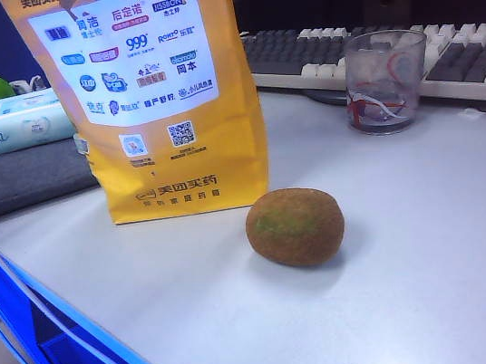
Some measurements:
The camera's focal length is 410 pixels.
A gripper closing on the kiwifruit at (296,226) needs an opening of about 7.1 cm.
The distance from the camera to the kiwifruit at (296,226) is 28.1 cm.
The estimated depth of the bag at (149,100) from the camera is 30.6 cm.
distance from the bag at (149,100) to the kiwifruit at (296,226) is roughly 14.3 cm
